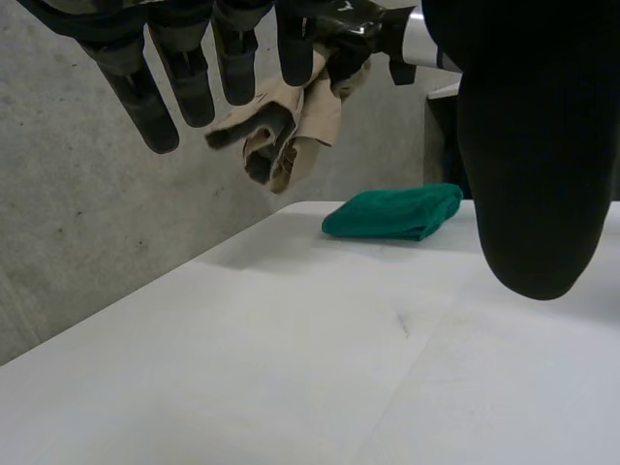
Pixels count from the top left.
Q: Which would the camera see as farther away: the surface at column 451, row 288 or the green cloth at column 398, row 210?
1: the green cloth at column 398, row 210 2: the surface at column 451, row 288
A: 1
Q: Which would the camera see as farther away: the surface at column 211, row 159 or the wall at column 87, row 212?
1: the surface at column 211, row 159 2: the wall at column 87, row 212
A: 1
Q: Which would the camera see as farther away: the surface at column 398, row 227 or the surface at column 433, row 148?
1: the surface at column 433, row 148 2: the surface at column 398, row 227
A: 1
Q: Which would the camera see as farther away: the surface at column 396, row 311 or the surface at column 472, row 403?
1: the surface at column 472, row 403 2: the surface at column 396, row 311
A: 2
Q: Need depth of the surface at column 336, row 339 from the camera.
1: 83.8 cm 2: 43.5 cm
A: 2
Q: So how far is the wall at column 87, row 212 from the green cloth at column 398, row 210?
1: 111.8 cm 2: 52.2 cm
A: 2
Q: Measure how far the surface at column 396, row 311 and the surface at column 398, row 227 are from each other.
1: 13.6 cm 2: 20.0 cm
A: 2
